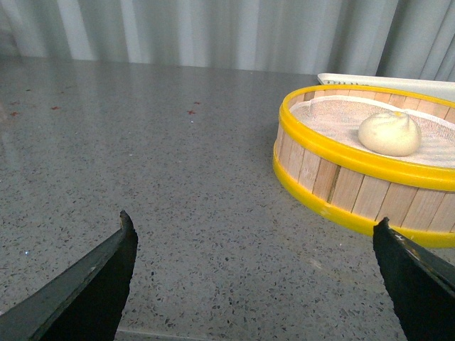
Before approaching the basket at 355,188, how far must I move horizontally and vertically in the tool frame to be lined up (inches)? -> It's 3.6 in to the right and 1.9 in down.
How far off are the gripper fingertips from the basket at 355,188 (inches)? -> 5.8 in from the fingertips.
